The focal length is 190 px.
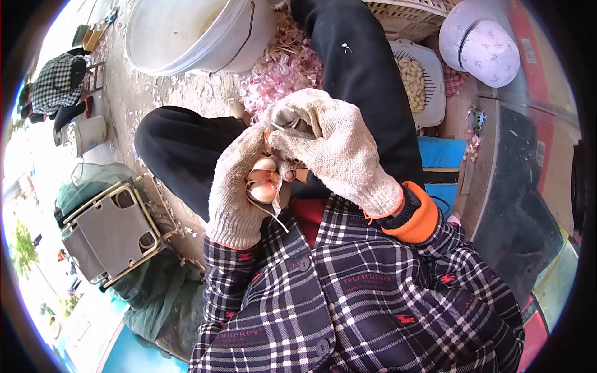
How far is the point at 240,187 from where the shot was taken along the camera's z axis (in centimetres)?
19.0

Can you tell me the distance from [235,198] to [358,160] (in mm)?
124

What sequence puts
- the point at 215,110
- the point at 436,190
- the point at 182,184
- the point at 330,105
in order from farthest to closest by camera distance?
the point at 215,110 > the point at 436,190 > the point at 182,184 > the point at 330,105

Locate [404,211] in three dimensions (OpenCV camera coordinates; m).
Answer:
(0.116, 0.024, 0.175)

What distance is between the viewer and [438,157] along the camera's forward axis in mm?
399

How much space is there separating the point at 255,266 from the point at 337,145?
0.627ft

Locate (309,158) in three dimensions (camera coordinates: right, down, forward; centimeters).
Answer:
(1.3, -2.6, 16.3)

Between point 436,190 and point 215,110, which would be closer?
point 436,190

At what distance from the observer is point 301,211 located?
0.251m

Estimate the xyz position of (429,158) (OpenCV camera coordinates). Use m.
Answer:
(0.354, -0.080, 0.406)

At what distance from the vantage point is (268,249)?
0.247 metres

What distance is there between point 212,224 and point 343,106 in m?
0.180

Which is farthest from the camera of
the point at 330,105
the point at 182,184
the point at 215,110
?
the point at 215,110

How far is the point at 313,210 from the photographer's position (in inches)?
9.78

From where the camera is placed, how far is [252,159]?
186 millimetres

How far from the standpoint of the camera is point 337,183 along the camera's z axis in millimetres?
166

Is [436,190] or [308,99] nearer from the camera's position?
[308,99]

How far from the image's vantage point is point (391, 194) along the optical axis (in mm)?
169

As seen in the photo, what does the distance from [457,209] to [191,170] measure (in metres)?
0.841

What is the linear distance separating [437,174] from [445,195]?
3.08 inches

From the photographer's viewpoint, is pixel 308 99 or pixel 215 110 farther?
pixel 215 110

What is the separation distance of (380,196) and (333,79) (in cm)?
18.4

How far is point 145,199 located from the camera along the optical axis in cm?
113.7
